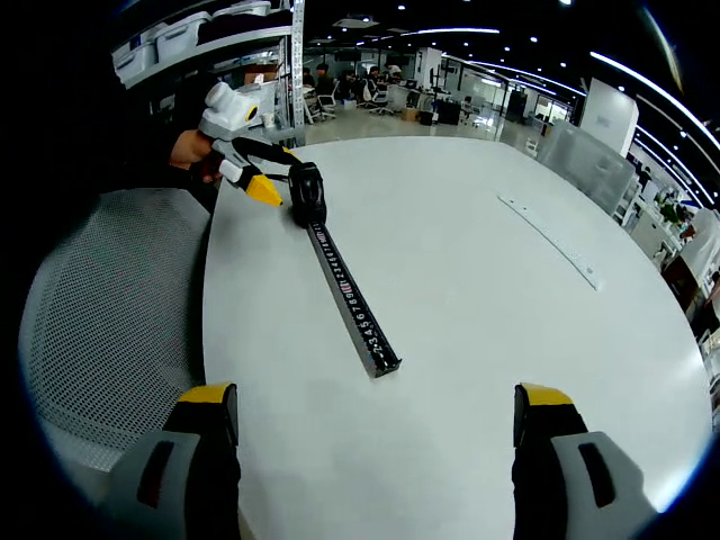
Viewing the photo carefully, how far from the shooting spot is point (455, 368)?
218mm

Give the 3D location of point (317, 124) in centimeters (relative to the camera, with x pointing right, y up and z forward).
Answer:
(-89.2, 264.3, 349.0)

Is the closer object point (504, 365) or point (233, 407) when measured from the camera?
point (233, 407)

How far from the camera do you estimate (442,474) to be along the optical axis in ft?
0.483

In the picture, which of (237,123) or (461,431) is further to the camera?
(237,123)

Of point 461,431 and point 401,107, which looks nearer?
point 461,431

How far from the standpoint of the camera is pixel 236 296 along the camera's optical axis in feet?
0.862

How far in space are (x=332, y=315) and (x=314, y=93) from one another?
4.784m

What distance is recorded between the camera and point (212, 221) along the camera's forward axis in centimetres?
38.2

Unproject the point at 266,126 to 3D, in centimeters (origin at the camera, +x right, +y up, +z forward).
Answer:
(-55.6, 80.7, 101.8)

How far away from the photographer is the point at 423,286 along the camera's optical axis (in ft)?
0.944

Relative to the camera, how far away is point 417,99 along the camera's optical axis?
12.068 ft

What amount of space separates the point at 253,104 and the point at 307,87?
177.31 inches

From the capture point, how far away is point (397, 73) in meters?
4.118

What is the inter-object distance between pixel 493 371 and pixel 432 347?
74mm

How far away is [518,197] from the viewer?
0.492 meters

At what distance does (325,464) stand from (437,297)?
217mm

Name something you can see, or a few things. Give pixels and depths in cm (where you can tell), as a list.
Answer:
- grey mesh chair (101, 326)
- case (306, 189): 31.4 cm
